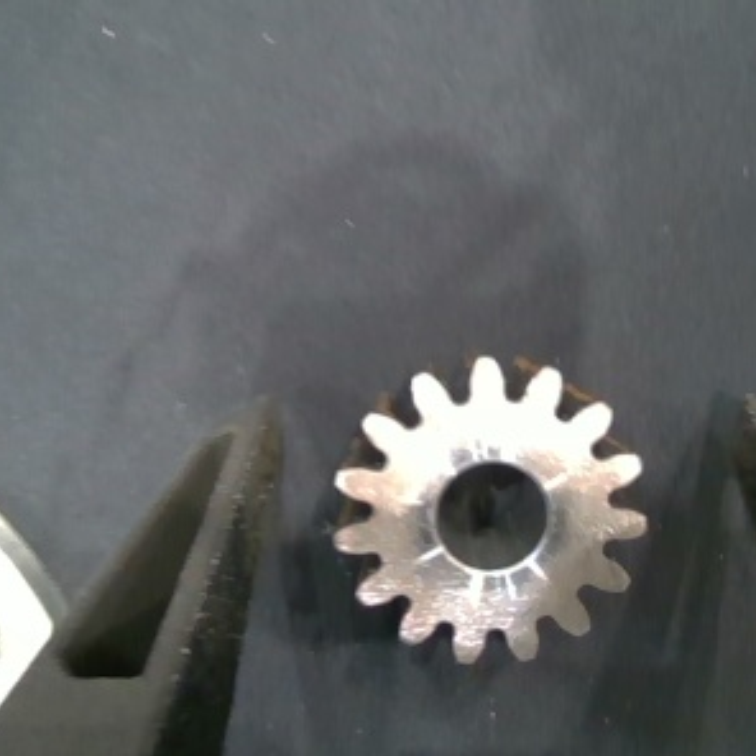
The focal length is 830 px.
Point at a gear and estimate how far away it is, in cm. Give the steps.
Location: (494, 443)
Edges: (476, 361), (498, 628)
Apparent span = sqrt((498 - 476)**2 + (628 - 361)**2) = 268 px
Physical span ~ 3.7 cm
Distance from the camera = focal length * physical span / apparent span = 830 * 3.7 / 268 = 11.5 cm
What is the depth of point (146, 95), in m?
0.123
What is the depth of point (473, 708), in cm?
14.4
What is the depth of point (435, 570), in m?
0.113
